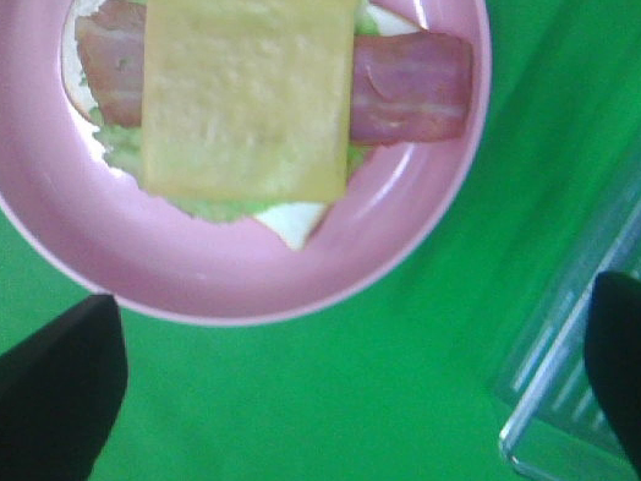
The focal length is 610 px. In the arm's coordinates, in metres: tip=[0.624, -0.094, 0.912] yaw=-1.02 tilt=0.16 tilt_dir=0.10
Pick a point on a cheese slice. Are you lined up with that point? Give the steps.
Cheese slice: at (247, 96)
Where the gripper would land: (315, 175)
Gap right in the picture ≈ -0.026 m
Gap up in the picture ≈ 0.031 m
Picture right, in the arm's axes = (cos(yaw), sin(yaw)) = (cos(-1.02), sin(-1.02)) = (0.523, -0.852)
Picture up, in the arm's axes = (-sin(yaw), cos(yaw)) = (0.852, 0.523)
Move = gap right × picture right + gap up × picture up = -0.026 × (0.523, -0.852) + 0.031 × (0.852, 0.523) = (0.013, 0.038) m
Goal = tip + move = (0.624, -0.094) + (0.013, 0.038) = (0.637, -0.056) m
Distance to move = √(0.013² + 0.038²) = 0.040 m
Lined up (within 0.02 m)? 0.040 ≥ 0.02, so no
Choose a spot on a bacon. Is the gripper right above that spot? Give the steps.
Bacon: at (412, 77)
Where the gripper would land: (315, 175)
Gap right in the picture ≈ 0.039 m
Gap up in the picture ≈ 0.039 m
Picture right, in the arm's axes = (cos(yaw), sin(yaw)) = (cos(-1.02), sin(-1.02)) = (0.523, -0.852)
Picture up, in the arm's axes = (-sin(yaw), cos(yaw)) = (0.852, 0.523)
Move = gap right × picture right + gap up × picture up = 0.039 × (0.523, -0.852) + 0.039 × (0.852, 0.523) = (0.054, -0.013) m
Goal = tip + move = (0.624, -0.094) + (0.054, -0.013) = (0.678, -0.107) m
Distance to move = √(0.054² + (-0.013)²) = 0.056 m
Lined up (within 0.02 m)? 0.056 ≥ 0.02, so no
